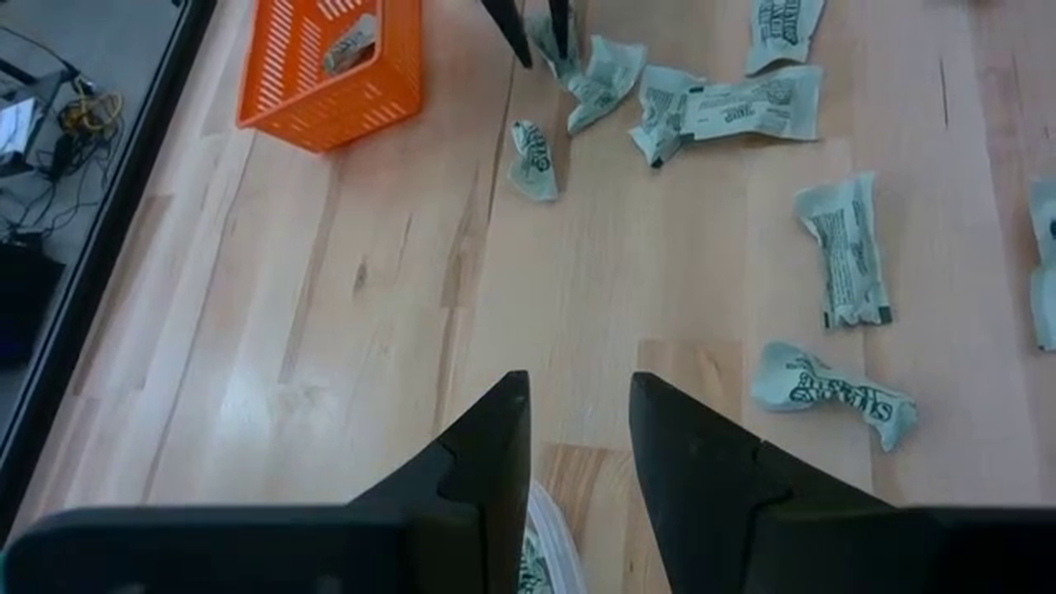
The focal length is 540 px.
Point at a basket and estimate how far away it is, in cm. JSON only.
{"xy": [317, 109], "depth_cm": 32.6}
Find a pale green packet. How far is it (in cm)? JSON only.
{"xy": [834, 207], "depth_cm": 21.7}
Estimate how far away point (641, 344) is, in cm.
23.7
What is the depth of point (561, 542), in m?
0.192
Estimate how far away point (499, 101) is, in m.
0.321
